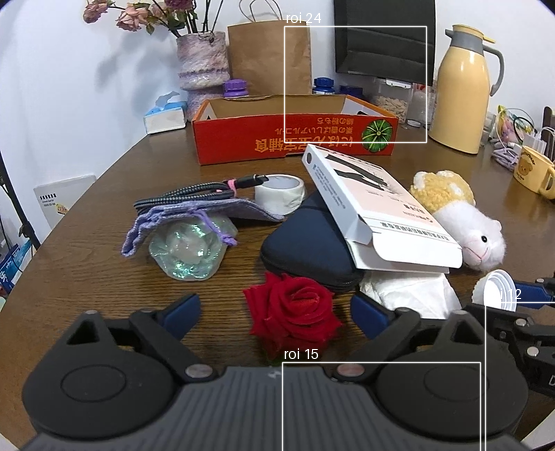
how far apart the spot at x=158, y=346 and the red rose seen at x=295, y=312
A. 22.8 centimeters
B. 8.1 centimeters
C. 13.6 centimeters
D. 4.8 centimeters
B
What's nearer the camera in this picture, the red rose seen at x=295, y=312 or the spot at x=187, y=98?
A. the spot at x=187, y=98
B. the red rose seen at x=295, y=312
B
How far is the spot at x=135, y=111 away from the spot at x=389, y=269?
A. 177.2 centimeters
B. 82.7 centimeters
B
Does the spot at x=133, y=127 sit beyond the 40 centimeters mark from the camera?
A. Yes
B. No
A
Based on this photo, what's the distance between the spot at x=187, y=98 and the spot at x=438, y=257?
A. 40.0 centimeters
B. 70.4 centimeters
B
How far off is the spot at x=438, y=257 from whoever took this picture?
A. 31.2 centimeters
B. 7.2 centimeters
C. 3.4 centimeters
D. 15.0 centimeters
D
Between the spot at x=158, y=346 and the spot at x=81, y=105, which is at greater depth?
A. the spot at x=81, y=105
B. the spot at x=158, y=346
A
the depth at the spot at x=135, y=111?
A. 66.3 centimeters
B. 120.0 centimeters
A
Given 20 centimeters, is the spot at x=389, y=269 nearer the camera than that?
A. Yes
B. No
A
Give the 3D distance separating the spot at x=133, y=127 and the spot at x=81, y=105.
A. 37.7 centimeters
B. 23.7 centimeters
B
